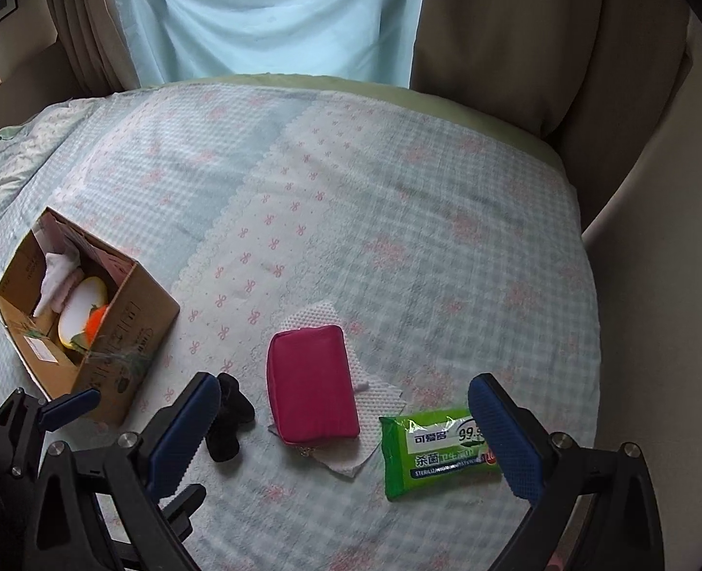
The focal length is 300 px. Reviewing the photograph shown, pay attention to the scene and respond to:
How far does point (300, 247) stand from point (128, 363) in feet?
0.781

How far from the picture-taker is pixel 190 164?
1.386ft

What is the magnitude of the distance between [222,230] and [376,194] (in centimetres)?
21.2

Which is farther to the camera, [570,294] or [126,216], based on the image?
[126,216]

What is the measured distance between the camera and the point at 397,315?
303 mm

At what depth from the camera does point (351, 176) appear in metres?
0.399

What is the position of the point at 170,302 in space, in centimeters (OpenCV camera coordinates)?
(-20.2, 1.8, 28.9)

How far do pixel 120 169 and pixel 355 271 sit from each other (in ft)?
1.800

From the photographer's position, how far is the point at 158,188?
40.6cm

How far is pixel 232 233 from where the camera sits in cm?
36.0

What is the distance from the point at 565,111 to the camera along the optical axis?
42.5 cm

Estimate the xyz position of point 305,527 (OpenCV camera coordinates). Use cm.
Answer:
(-3.9, 21.6, 19.8)

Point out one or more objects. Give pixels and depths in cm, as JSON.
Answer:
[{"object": "white tissue", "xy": [371, 399], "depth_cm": 26.3}, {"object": "pink pouch", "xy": [313, 390], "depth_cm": 22.9}]

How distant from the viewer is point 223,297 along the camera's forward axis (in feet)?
1.036

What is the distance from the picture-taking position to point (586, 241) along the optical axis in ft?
1.885

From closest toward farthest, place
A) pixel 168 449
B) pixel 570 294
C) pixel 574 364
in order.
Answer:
pixel 168 449 < pixel 574 364 < pixel 570 294

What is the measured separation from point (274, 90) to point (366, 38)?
382 millimetres

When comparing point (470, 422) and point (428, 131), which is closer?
point (470, 422)
